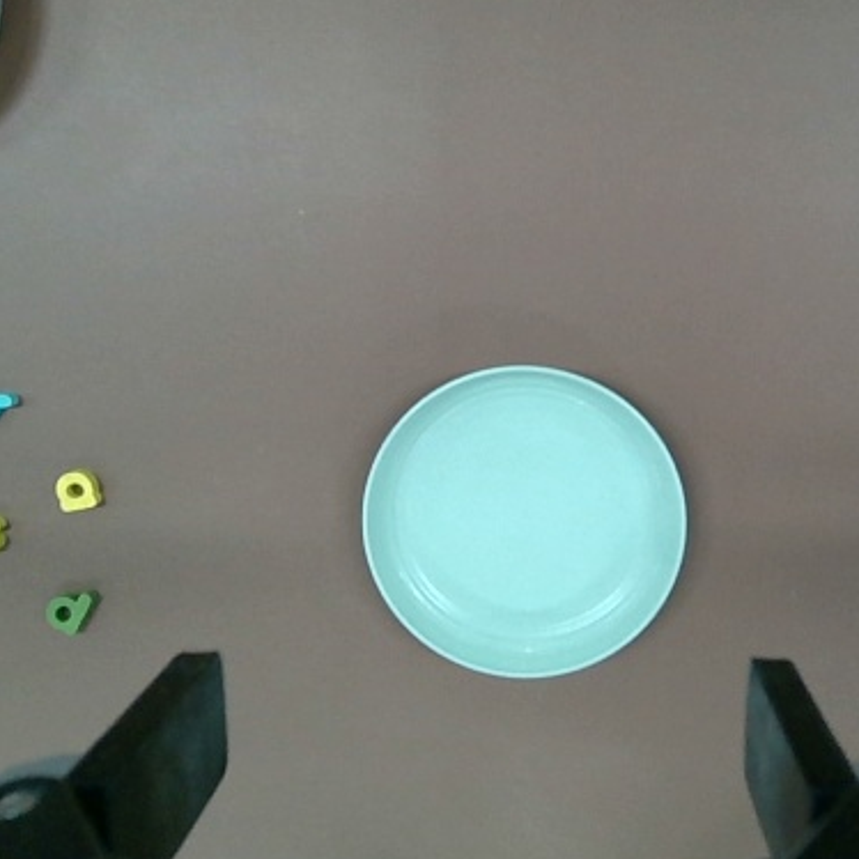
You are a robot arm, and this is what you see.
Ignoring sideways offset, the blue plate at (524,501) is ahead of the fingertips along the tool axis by 39.2cm.
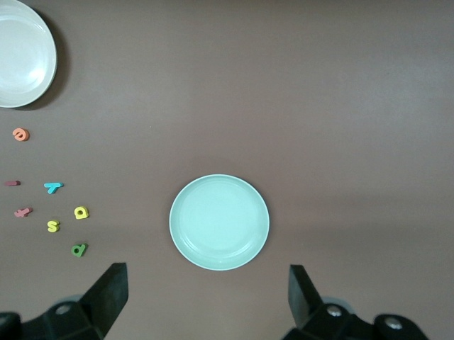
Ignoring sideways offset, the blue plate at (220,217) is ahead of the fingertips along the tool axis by 39.2cm.
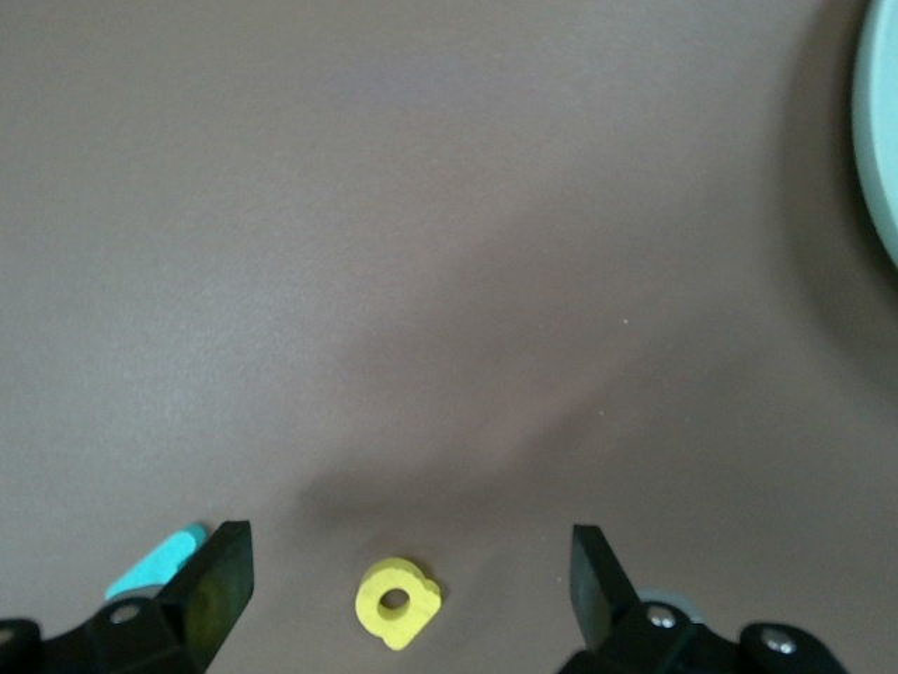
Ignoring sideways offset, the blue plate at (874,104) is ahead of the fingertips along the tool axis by 2.0cm.
